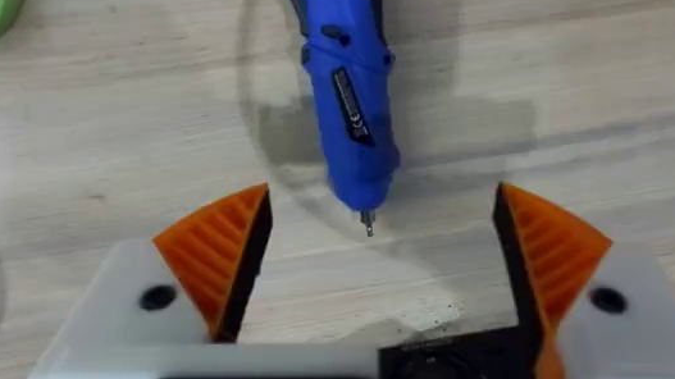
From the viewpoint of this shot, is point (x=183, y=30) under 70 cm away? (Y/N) Y
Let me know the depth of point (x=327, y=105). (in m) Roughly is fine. 0.28 m
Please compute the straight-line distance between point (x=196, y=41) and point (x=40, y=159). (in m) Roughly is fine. 0.13 m
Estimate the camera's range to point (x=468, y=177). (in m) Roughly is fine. 0.34 m
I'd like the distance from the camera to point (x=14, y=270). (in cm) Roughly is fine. 36 cm
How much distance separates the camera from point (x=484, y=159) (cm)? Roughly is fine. 34 cm
